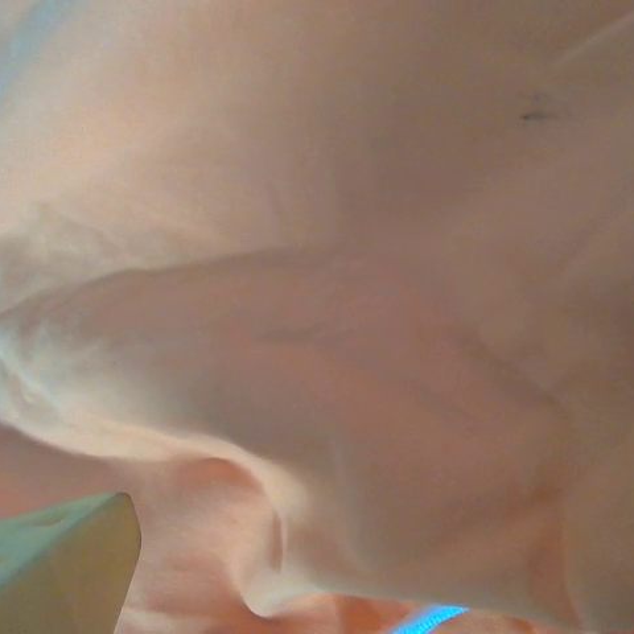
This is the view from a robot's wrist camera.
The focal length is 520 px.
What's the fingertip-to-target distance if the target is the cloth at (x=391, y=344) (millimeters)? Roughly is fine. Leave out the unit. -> 38
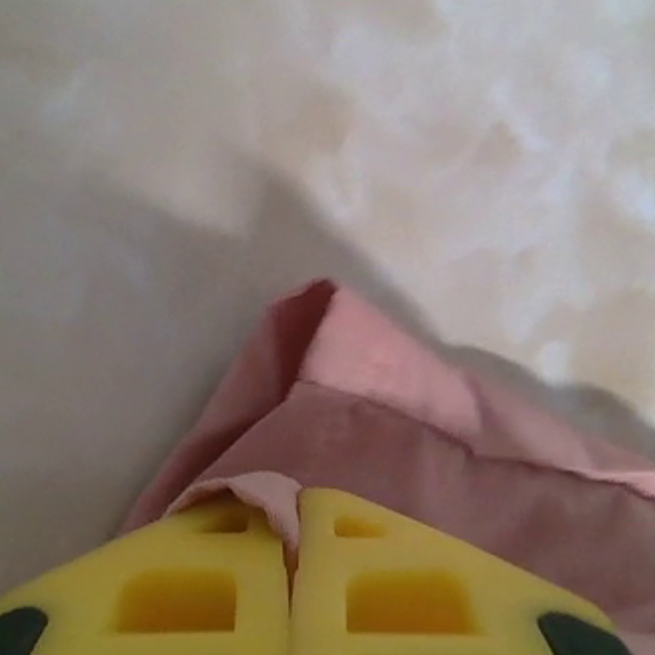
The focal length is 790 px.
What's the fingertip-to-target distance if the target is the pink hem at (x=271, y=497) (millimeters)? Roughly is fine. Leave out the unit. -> 11
